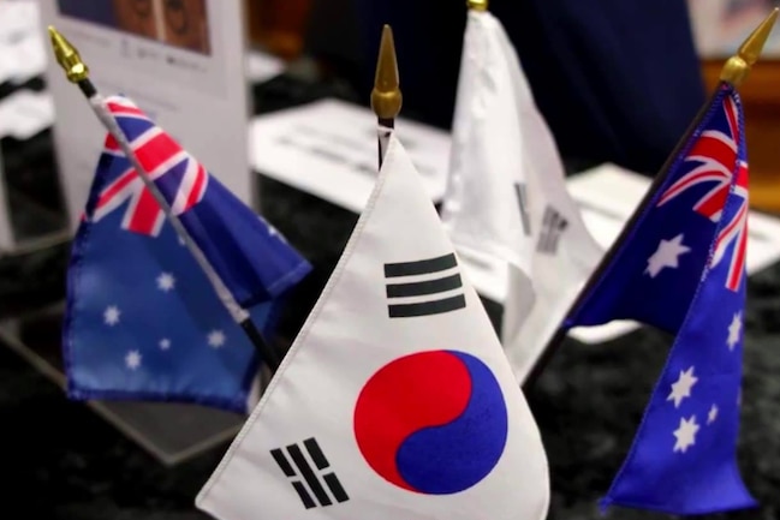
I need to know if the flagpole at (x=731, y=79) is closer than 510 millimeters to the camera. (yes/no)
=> no
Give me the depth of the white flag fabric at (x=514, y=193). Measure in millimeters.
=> The depth is 751 millimeters.
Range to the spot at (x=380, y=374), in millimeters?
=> I'd say 627 millimeters.
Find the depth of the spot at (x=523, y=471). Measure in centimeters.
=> Its depth is about 63.4 centimeters.
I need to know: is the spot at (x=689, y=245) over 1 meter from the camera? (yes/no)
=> no
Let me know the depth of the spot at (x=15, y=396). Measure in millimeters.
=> 908 millimeters or so.
